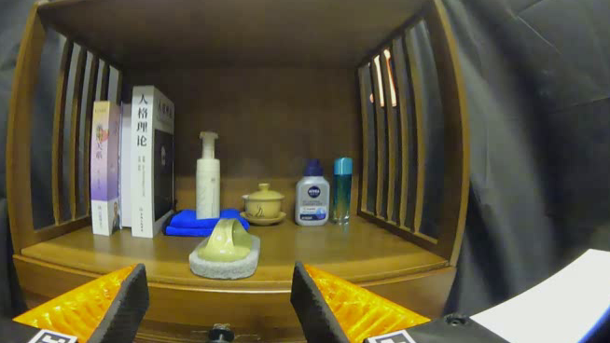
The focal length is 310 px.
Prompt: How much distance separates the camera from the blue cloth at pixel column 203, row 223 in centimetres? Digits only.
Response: 45.9

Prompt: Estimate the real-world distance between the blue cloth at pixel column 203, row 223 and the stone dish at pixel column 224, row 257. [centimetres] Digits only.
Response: 18.1

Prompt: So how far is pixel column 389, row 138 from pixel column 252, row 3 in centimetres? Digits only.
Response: 33.1

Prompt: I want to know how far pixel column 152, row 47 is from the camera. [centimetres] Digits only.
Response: 44.3

